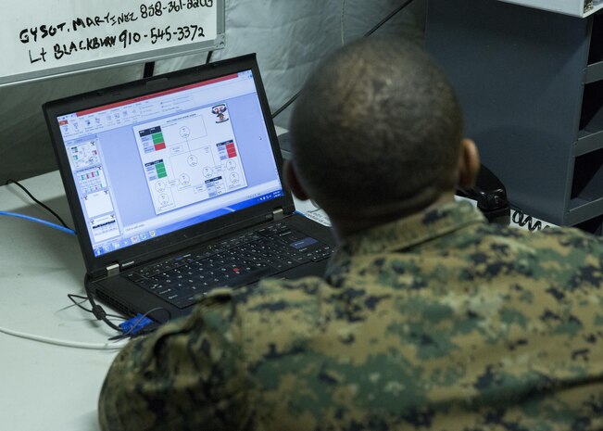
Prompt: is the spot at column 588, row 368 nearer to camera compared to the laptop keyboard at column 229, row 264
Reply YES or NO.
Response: YES.

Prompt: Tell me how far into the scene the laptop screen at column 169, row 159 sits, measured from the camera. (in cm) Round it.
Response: Roughly 218 centimeters.

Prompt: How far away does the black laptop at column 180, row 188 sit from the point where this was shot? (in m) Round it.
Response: Roughly 2.19 meters.

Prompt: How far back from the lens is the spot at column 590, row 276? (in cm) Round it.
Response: Roughly 158 centimeters.

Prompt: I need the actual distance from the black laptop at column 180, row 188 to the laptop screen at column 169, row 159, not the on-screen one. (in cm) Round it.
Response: Roughly 5 centimeters.

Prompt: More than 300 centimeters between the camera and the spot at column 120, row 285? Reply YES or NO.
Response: NO.

